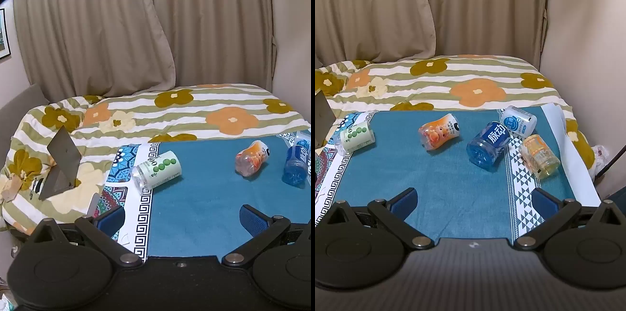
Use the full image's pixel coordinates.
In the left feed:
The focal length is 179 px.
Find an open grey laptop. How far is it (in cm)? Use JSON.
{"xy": [61, 165], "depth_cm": 61.0}
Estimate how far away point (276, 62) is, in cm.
116.3
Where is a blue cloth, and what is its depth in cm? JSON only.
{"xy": [200, 191], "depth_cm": 39.3}
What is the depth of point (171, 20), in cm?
101.5
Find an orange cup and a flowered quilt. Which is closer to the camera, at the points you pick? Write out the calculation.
Orange cup: at (252, 158), depth: about 37.2 cm
Flowered quilt: at (185, 115), depth: about 99.9 cm
Depths: 37.2 < 99.9
Closer to the camera: orange cup
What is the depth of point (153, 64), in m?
1.234
